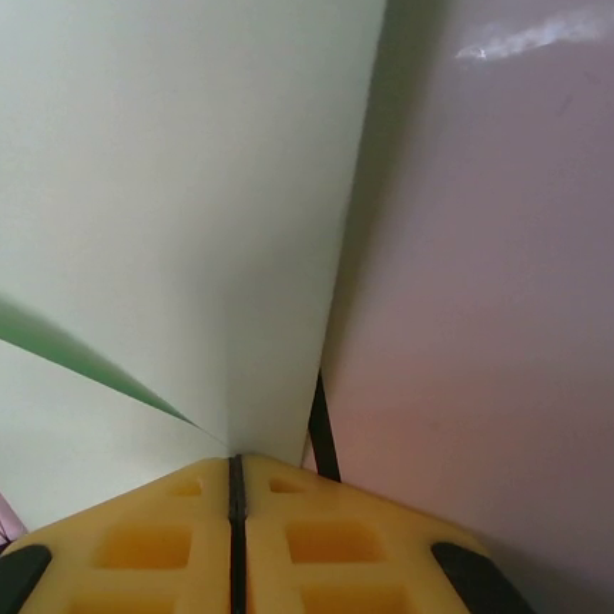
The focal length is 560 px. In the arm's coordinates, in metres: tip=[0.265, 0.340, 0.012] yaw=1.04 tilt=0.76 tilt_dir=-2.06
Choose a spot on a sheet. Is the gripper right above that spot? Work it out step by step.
Sheet: at (116, 187)
Going straight down, the gripper lands at: (241, 484)
Offset right in the image ≈ -0.021 m
Offset up in the image ≈ 0.048 m
Image right, in the arm's axes = (cos(yaw), sin(yaw)) = (cos(1.04), sin(1.04)) = (0.506, 0.862)
Image up, in the arm's axes = (-sin(yaw), cos(yaw)) = (-0.862, 0.506)
Move = offset right · image right + offset up · image up = -0.021 · (0.506, 0.862) + 0.048 · (-0.862, 0.506) = (-0.052, 0.006) m
Target = tip + move = (0.265, 0.340) + (-0.052, 0.006) = (0.213, 0.346) m
Distance to move = √((-0.052)² + 0.006²) = 0.052 m
Lined up (within 0.02 m)? 0.052 ≥ 0.02, so no
